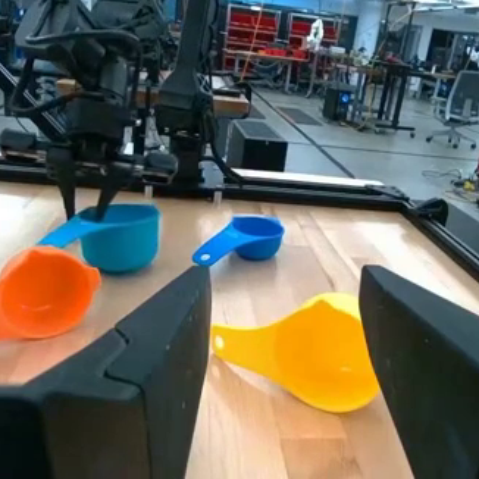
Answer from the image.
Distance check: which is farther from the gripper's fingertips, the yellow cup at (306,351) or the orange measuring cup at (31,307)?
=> The orange measuring cup.
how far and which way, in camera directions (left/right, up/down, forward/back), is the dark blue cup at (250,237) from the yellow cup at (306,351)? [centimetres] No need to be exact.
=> 4 cm left, 7 cm up and 20 cm forward.
